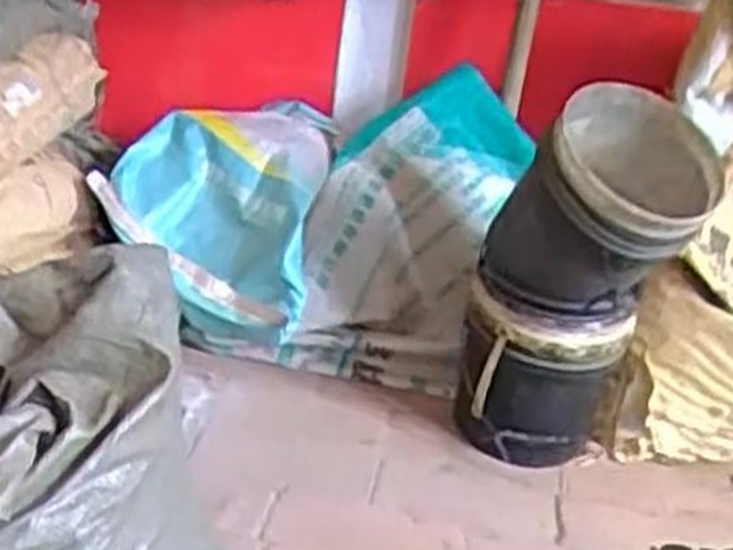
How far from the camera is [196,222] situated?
1534 millimetres

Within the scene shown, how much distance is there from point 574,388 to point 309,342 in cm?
39.9

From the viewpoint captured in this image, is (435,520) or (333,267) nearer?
(435,520)

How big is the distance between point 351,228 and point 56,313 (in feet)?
2.246

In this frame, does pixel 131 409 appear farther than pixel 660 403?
No

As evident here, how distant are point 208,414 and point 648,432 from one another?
0.627 metres

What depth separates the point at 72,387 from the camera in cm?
96.9

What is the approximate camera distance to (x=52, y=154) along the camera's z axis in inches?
62.69

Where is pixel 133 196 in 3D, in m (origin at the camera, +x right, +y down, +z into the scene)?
(-0.329, -0.111, 1.525)

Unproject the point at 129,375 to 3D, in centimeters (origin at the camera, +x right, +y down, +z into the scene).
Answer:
(-21.0, 8.9, 96.2)

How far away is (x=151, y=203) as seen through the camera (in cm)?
154.9

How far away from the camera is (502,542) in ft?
4.538

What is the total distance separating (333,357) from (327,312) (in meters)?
0.080

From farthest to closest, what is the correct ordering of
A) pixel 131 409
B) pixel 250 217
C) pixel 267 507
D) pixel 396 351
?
pixel 396 351, pixel 250 217, pixel 267 507, pixel 131 409

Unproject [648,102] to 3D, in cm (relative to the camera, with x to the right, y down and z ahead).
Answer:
(34.2, -21.0, 133.5)

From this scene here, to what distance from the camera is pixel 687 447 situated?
1.581 metres

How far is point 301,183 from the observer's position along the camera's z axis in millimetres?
1480

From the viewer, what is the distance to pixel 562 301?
1.398 m

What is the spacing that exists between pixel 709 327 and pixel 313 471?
58.4cm

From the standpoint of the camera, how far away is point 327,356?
5.461ft

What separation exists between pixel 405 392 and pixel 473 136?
0.405m

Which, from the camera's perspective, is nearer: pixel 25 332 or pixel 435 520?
pixel 25 332

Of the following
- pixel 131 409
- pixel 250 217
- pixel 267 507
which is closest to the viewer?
pixel 131 409
